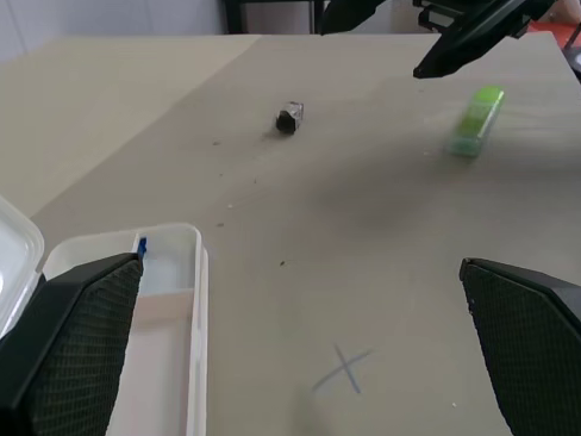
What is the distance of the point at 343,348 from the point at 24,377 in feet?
0.531

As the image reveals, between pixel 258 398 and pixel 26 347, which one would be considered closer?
pixel 26 347

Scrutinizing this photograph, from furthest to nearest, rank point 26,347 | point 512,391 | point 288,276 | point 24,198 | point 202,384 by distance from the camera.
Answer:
point 24,198 > point 288,276 > point 202,384 > point 512,391 > point 26,347

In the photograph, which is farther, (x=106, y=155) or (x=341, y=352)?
(x=106, y=155)

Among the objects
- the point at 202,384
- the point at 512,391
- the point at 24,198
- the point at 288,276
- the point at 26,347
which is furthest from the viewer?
the point at 24,198

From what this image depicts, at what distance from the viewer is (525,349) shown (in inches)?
3.10

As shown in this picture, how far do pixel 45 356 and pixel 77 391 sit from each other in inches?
0.43

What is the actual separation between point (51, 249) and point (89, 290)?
0.231m

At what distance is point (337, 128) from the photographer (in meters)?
0.395

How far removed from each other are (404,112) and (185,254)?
9.51 inches

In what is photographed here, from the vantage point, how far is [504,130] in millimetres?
371

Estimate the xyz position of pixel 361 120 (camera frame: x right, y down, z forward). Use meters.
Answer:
(0.059, -0.081, 0.401)

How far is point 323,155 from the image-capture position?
14.18 inches

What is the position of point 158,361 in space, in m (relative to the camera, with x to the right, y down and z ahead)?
(-0.058, 0.063, 0.201)

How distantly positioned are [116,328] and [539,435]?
2.88 inches

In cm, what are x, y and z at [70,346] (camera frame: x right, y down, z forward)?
(-3.1, 1.8, 6.4)

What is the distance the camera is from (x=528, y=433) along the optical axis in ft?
0.249

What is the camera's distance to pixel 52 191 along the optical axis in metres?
0.345

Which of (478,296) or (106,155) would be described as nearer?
(478,296)

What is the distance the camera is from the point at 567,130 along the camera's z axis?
367 mm

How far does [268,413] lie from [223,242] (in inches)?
4.65

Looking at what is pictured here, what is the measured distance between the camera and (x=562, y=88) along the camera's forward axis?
0.437 meters

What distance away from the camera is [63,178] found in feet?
1.190
